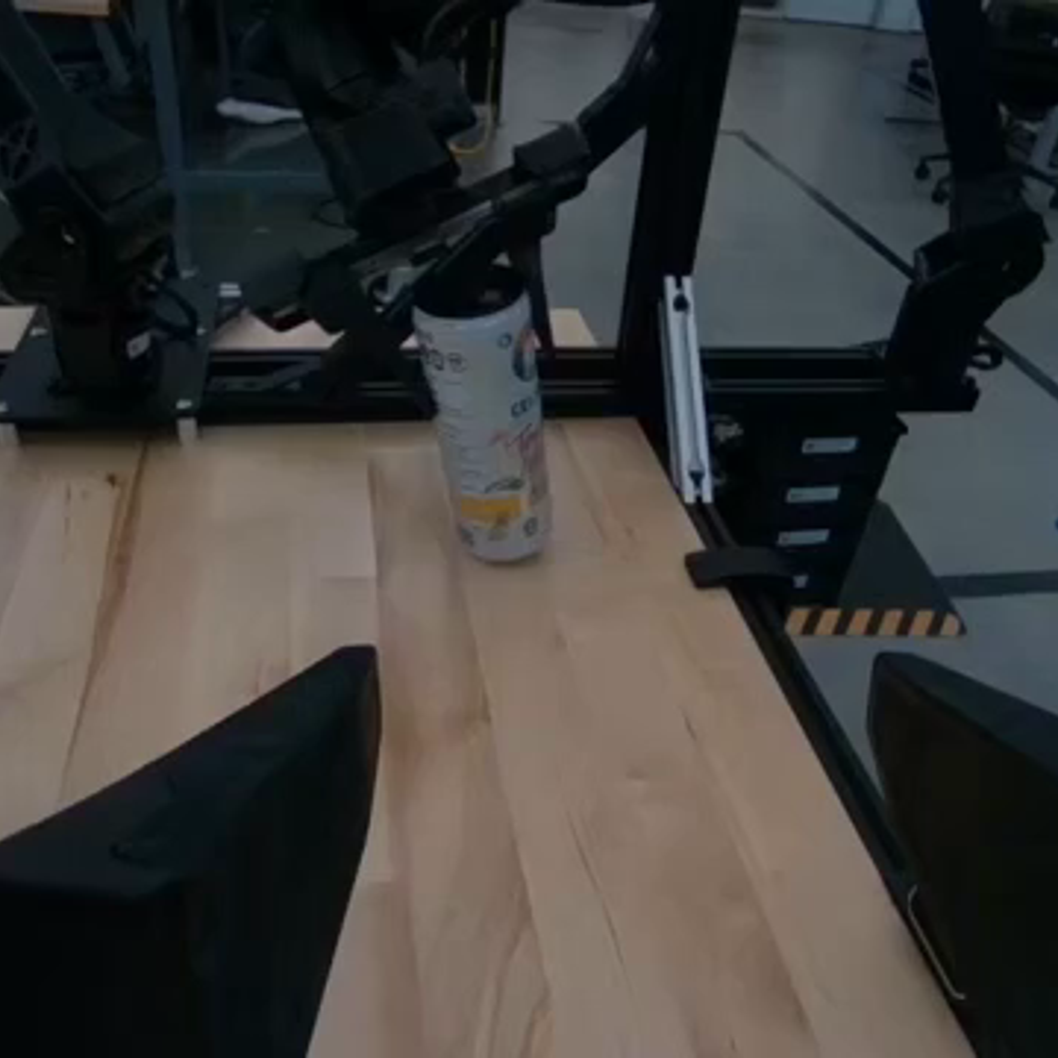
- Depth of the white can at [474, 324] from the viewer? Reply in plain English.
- 446 mm or so.
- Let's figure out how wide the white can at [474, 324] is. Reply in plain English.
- Something like 54 mm.
